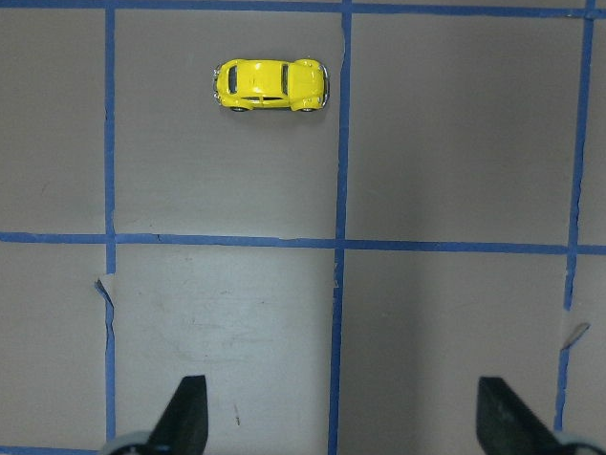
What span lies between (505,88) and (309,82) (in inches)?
7.91

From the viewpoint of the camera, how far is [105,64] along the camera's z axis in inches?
17.93

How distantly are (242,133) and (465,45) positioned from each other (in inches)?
9.56

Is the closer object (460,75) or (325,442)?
(460,75)

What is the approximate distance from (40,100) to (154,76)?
0.12m

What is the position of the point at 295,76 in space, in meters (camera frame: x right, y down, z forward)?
(-0.007, -0.143, 0.422)

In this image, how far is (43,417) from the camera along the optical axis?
483 millimetres

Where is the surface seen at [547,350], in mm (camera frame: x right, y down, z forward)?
(259, 130, 467)

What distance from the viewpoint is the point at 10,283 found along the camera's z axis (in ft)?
1.55

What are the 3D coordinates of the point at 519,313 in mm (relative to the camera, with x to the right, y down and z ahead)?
(228, 90, 465)

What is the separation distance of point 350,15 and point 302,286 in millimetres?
281

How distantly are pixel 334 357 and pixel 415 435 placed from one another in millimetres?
122

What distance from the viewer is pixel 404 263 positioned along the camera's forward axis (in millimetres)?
464

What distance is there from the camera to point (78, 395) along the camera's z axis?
480mm

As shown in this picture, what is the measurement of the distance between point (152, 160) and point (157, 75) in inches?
3.42

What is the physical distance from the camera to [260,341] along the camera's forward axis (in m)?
0.47

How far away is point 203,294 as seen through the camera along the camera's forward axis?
47.0 cm

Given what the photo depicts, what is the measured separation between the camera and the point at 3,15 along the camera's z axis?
0.45 metres

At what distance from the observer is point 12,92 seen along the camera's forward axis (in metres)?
0.46
